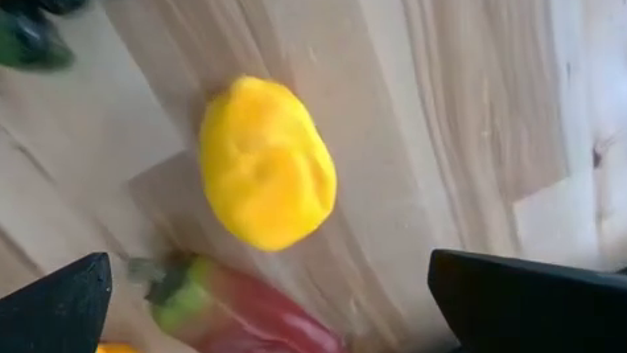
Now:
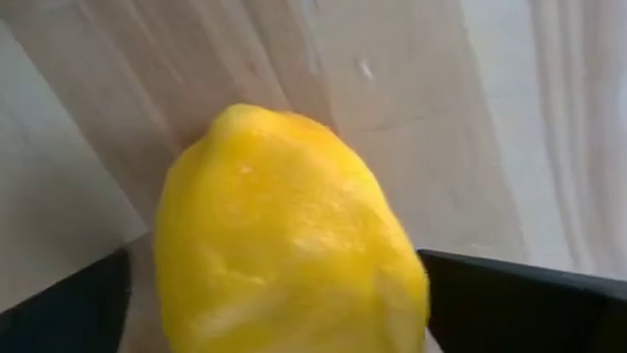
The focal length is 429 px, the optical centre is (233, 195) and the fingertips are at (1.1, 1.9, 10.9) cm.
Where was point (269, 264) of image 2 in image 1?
[257, 149]
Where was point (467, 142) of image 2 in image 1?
[374, 97]
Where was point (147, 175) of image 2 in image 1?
[188, 115]
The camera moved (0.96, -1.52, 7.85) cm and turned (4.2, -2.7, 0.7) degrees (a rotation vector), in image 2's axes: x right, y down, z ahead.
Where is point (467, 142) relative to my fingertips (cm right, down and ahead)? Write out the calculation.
Match in image 1: (374, 97)
Lens distortion: small
Without the rotation = (374, 97) rotated by (-4.2, 2.7, -0.7) degrees = (394, 126)
Parallax in x = 394 - 467 = -73 px
Pixels from centre = 394 - 233 = 161 px
Depth = (focal length * move right - pixels from centre * move ahead) / parallax = (429 * 0.96 - 161 * 7.85) / (-73) = (411.84 - 1263.85) / (-73) = -852.01 / (-73) = 11.7 cm
Right of the camera = (x - centre x) * depth / focal length = (467 - 233) * 11.7 / 429 = 6.4 cm
Down from the camera = (y - centre y) * depth / focal length = (142 - 195) * 11.7 / 429 = -1.4 cm
Offset = (right, down, depth) - fingertips = (6.4, -1.4, 11.7) - (1.1, 1.9, 10.9) = (5.3, -3.3, 0.8) cm
Between the fingers? no
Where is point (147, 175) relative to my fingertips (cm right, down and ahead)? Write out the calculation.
Match in image 1: (188, 115)
Lens distortion: small
Without the rotation = (188, 115) rotated by (-4.2, 2.7, -0.7) degrees = (208, 148)
Parallax in x = 208 - 147 = 61 px
Pixels from centre = 208 - 233 = -25 px
Depth = (focal length * move right - pixels from centre * move ahead) / parallax = (429 * 0.96 - (-25) * 7.85) / 61 = (411.84 - (-196.25)) / 61 = 608.09 / 61 = 10.0 cm
Right of the camera = (x - centre x) * depth / focal length = (147 - 233) * 10.0 / 429 = -2.0 cm
Down from the camera = (y - centre y) * depth / focal length = (175 - 195) * 10.0 / 429 = -0.5 cm
Offset = (right, down, depth) - fingertips = (-2.0, -0.5, 10.0) - (1.1, 1.9, 10.9) = (-3.1, -2.4, -0.9) cm
Between the fingers? no
